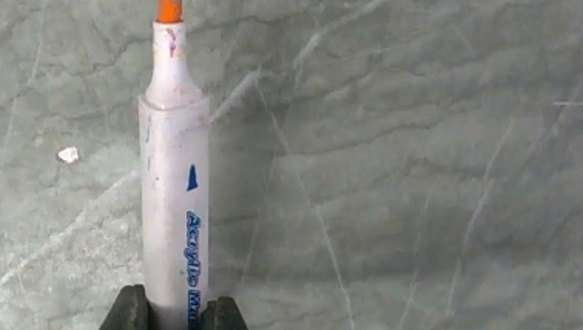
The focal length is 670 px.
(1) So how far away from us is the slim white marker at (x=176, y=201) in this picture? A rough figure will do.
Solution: 5in
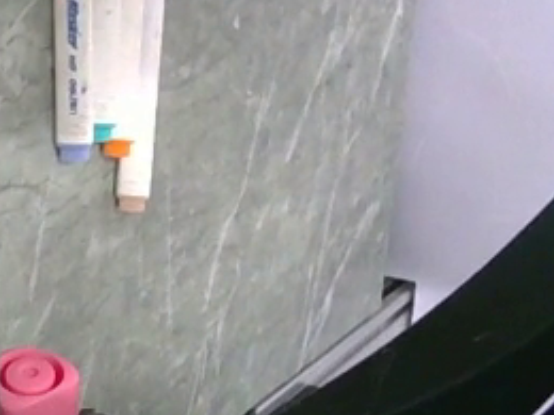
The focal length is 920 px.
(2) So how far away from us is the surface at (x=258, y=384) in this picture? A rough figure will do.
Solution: 21in
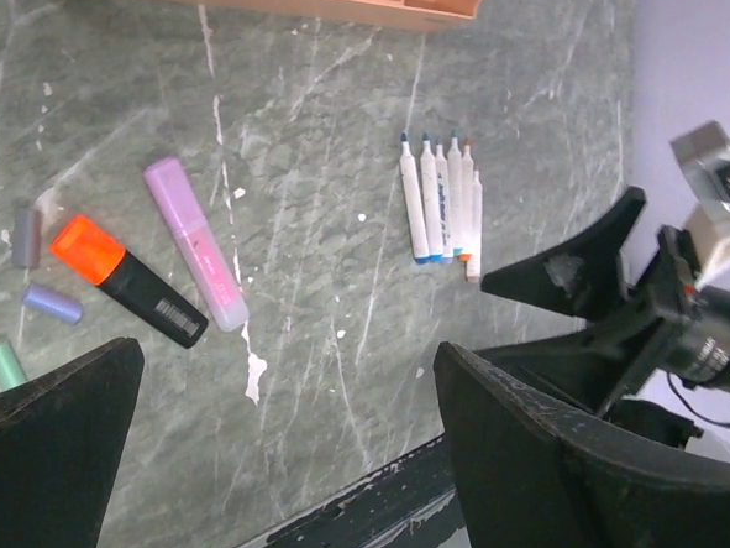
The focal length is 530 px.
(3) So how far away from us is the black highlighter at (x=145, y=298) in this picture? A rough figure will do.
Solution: 12in
